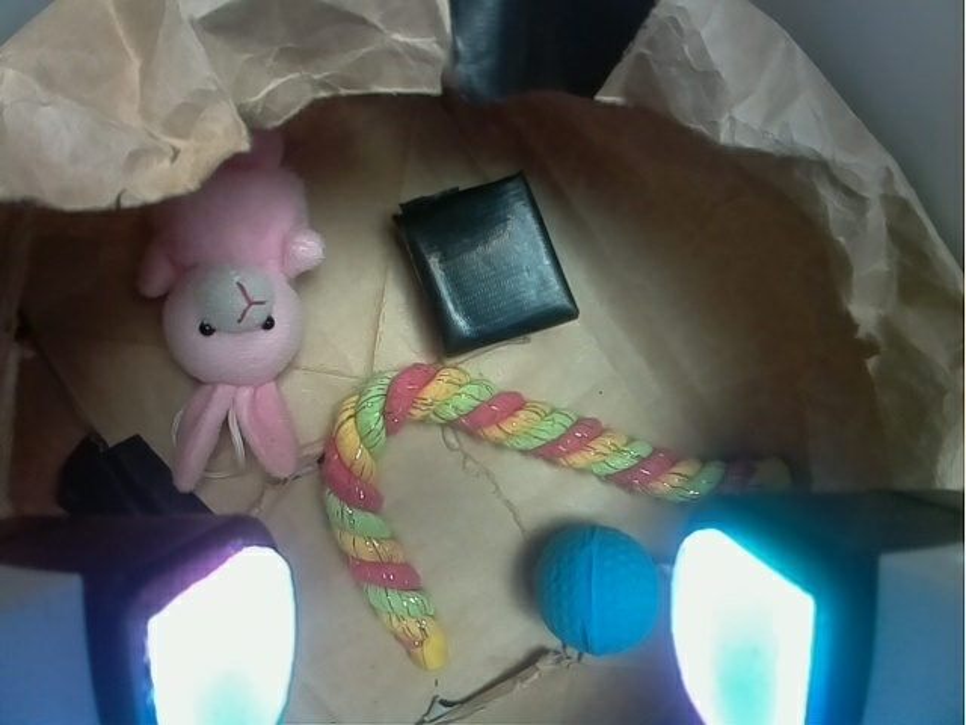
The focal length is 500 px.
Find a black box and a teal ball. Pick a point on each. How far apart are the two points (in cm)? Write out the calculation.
Black box: at (486, 260), depth ≈ 15.1 cm
Teal ball: at (601, 589), depth ≈ 15.3 cm
Difference in the image plane ≈ 10.8 cm
Depth difference = 15.3 − 15.1 = 0.2 cm
Straight-line distance = √(difference in the image plane² + depth difference²) = √(10.8² + 0.2²) = 10.8 cm
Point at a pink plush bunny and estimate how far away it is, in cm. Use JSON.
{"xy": [234, 319], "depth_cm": 12.6}
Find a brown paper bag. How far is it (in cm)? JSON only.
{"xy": [725, 302], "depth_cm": 15.9}
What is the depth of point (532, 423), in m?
0.163
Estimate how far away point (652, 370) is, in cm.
18.5
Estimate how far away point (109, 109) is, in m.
0.060
